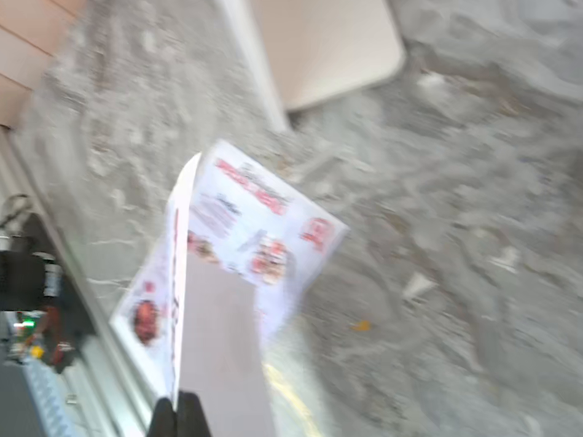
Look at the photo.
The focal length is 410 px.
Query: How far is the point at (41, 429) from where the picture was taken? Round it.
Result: The camera is 42 centimetres from the point at (41, 429).
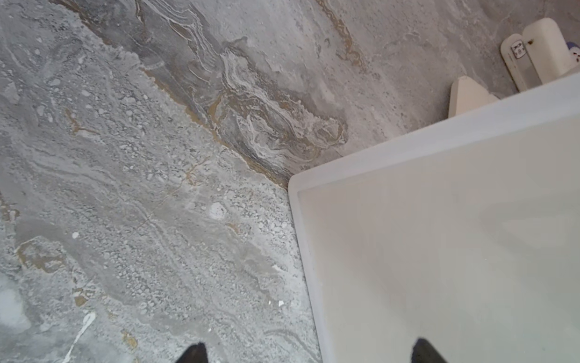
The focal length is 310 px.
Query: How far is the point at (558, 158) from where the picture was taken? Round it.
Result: The camera is 9 centimetres from the point at (558, 158).
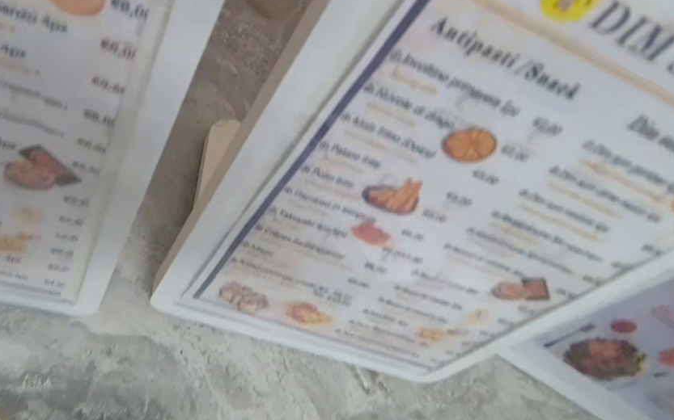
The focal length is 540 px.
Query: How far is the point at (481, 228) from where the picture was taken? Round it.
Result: The camera is 21 centimetres from the point at (481, 228).
